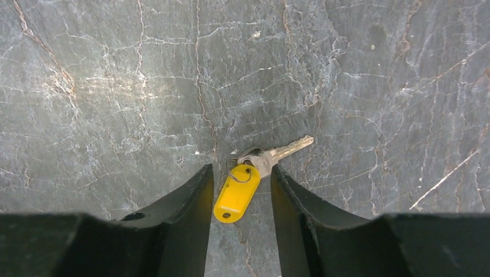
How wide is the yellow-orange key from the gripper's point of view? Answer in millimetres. 21 millimeters.
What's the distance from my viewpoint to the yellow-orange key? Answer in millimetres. 169 millimeters.
